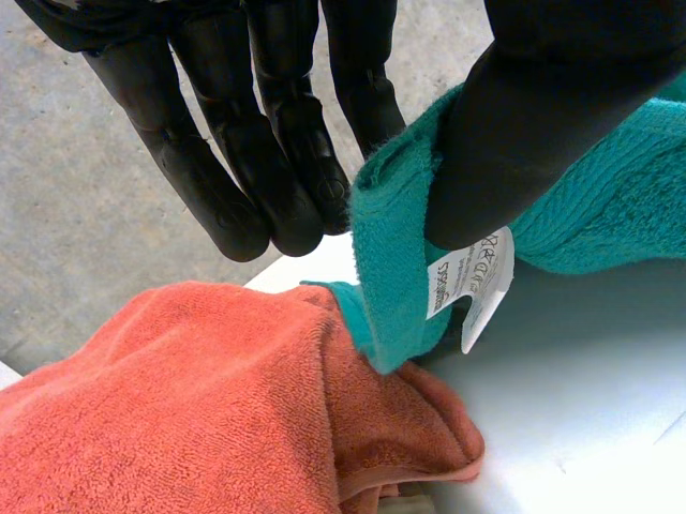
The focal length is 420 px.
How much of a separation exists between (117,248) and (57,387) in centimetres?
36.6

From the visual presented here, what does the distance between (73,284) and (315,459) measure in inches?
20.71

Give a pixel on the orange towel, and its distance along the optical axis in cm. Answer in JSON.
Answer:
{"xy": [161, 407], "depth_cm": 22.3}

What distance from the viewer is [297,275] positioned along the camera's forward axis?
0.623 m

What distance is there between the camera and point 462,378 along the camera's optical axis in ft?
1.005

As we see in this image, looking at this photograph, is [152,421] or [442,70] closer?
[152,421]

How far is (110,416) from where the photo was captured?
0.222m

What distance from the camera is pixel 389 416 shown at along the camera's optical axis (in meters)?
0.246

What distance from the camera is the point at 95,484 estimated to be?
19.0 centimetres

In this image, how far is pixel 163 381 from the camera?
240mm

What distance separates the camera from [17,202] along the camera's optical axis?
52.6 cm

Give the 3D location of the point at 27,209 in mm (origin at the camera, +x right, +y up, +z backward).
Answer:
(-405, 66, -533)

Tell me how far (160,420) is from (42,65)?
19.58 inches

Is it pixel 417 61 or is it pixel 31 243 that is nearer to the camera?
pixel 31 243

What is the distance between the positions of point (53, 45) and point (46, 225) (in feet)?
0.723

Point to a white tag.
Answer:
[471,278]

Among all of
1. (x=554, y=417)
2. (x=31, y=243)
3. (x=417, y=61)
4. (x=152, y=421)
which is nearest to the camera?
(x=152, y=421)

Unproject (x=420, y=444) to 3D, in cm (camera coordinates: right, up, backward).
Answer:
(4.5, -10.8, -24.6)

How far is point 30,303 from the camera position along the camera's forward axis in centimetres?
56.8
